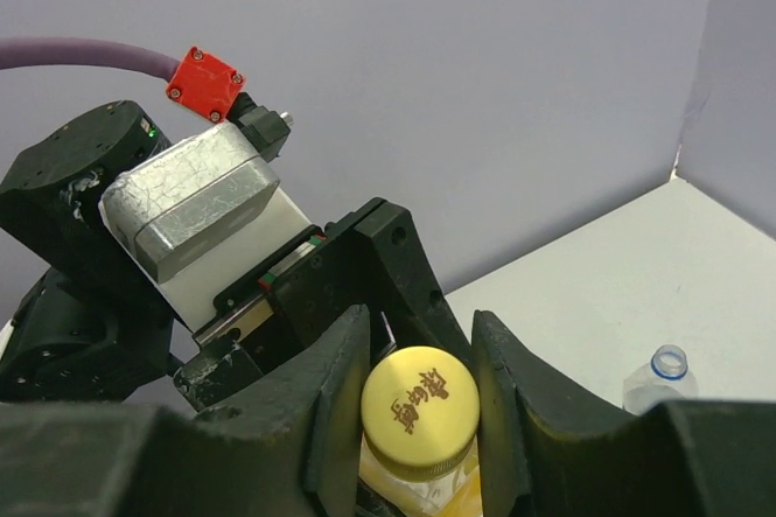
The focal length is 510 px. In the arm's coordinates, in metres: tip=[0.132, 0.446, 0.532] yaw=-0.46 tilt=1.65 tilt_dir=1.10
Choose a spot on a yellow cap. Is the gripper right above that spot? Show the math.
Yellow cap: pixel (418, 393)
Going straight down, the gripper lands: below the picture
Gap right in the picture ≈ 0.001 m
Gap up in the picture ≈ -0.031 m, after correcting for the viewing angle (in raw pixels, the point is above the landing spot)
Picture right, in the arm's axes = (cos(yaw), sin(yaw)) = (cos(-0.46), sin(-0.46)) = (0.896, -0.444)
Picture up, in the arm's axes = (-sin(yaw), cos(yaw)) = (0.444, 0.896)
Move = gap right * picture right + gap up * picture up = 0.001 * (0.896, -0.444) + (-0.031) * (0.444, 0.896) = (-0.013, -0.028) m
Target = tip + move = (0.132, 0.446) + (-0.013, -0.028) = (0.119, 0.418) m
Distance to move = sqrt((-0.013)^2 + (-0.028)^2) = 0.031 m
Lined up (within 0.02 m)? 0.031 >= 0.02, so no
